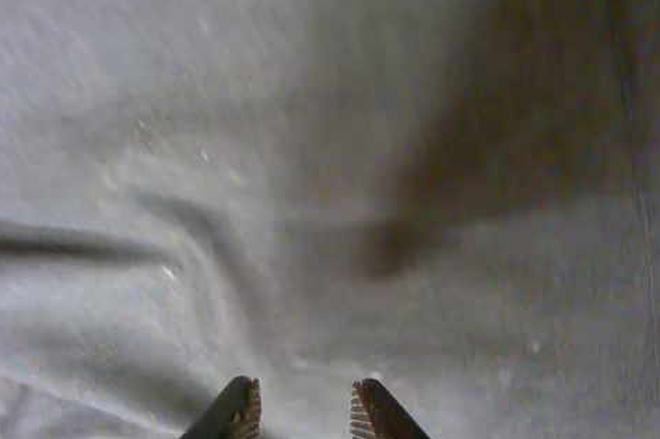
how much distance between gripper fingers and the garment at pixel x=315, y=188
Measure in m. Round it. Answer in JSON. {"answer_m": 0.05}
